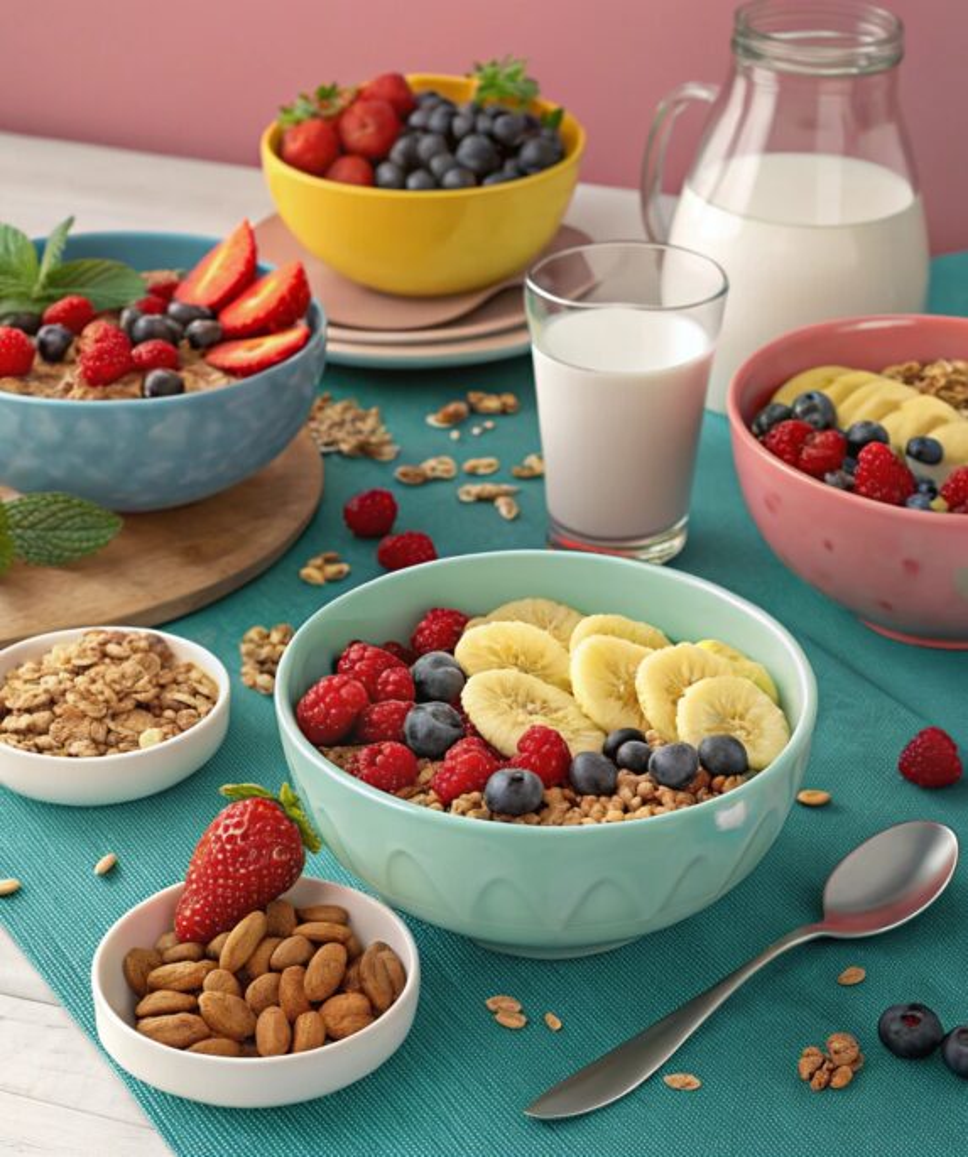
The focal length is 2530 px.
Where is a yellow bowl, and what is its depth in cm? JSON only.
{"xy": [424, 218], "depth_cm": 104.2}
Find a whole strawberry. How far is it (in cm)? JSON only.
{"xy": [244, 860], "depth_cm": 70.8}
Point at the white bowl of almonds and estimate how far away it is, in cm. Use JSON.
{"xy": [257, 999], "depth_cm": 68.7}
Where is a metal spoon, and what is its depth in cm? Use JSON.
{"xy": [847, 916], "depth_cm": 74.0}
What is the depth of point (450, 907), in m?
0.70
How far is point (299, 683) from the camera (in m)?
0.75
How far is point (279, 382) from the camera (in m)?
0.91
